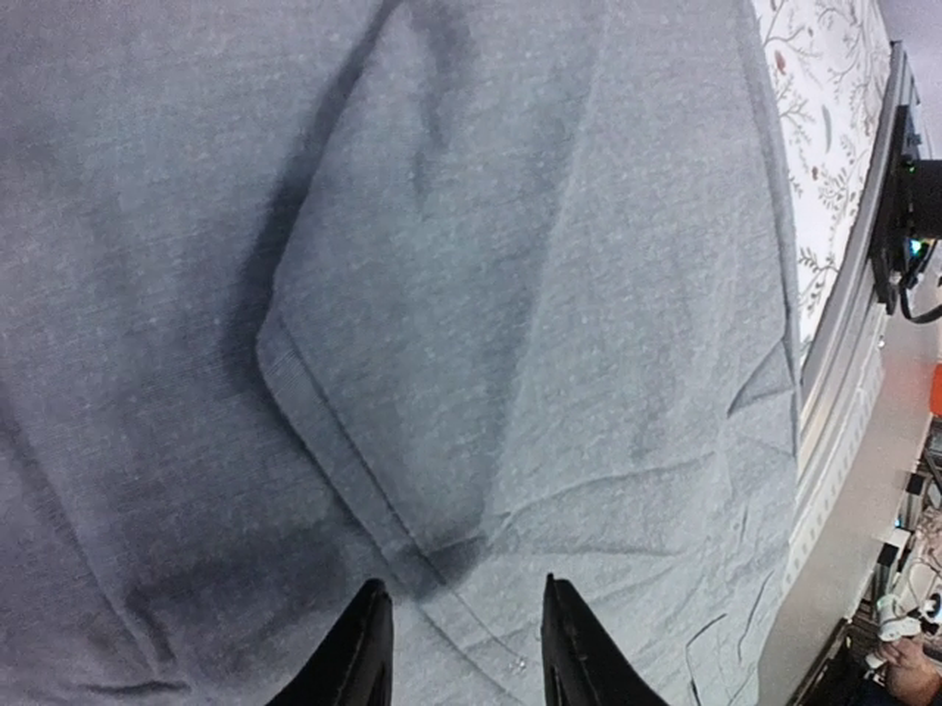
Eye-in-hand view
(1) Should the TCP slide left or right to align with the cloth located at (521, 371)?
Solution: Right
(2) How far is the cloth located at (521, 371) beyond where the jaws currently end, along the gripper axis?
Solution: About 3.9 centimeters
